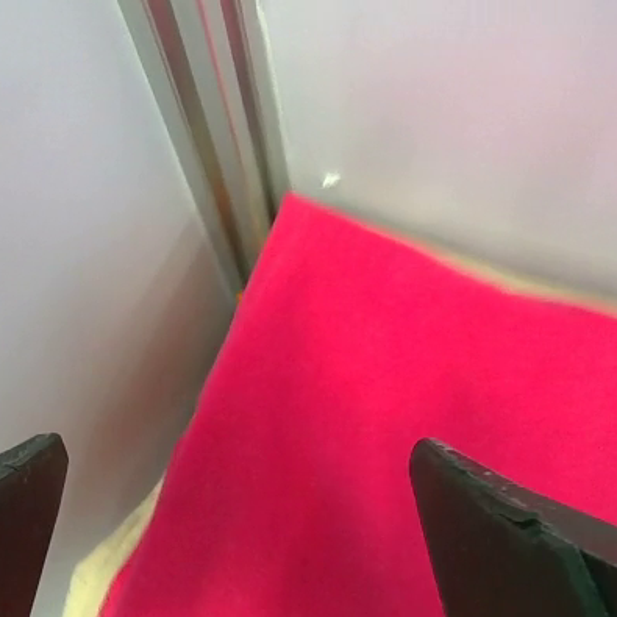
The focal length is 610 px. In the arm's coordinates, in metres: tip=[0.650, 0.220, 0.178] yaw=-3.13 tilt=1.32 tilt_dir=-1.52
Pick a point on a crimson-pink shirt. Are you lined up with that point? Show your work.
Crimson-pink shirt: pixel (352, 500)
Going straight down, the gripper lands at: (273, 525)
Error right in the picture ≈ 0.028 m
Error up in the picture ≈ 0.009 m
Picture right, in the arm's axes = (cos(yaw), sin(yaw)) = (cos(-3.13), sin(-3.13)) = (-1.000, -0.012)
Picture up, in the arm's axes = (-sin(yaw), cos(yaw)) = (0.012, -1.000)
Move = error right * picture right + error up * picture up = 0.028 * (-1.000, -0.012) + 0.009 * (0.012, -1.000) = (-0.028, -0.009) m
Target = tip + move = (0.650, 0.220) + (-0.028, -0.009) = (0.622, 0.211) m
Distance to move = sqrt((-0.028)^2 + (-0.009)^2) = 0.029 m
Lined up (within 0.02 m)? 0.029 >= 0.02, so no
